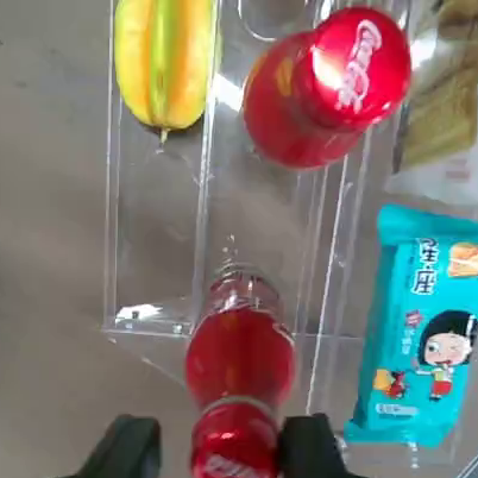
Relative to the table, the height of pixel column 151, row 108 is 5.1 centimeters.
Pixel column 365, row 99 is 26.0 centimeters above the table.
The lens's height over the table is 38.0 centimeters.
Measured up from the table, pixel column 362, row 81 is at 26.1 centimeters.
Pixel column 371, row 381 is 18.5 centimeters above the table.
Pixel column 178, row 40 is 6.1 centimeters above the table.
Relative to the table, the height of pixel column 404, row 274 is 18.6 centimeters.
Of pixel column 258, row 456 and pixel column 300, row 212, pixel column 300, row 212 is lower.
